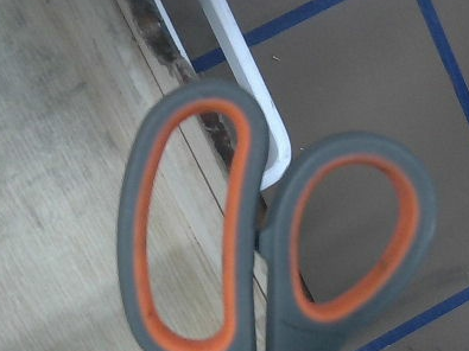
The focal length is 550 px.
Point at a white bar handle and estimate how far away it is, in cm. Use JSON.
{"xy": [253, 78], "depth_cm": 25.3}
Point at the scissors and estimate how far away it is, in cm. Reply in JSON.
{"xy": [245, 273], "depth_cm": 13.7}
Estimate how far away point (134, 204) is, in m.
0.139
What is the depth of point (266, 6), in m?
0.378
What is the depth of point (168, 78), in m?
0.225
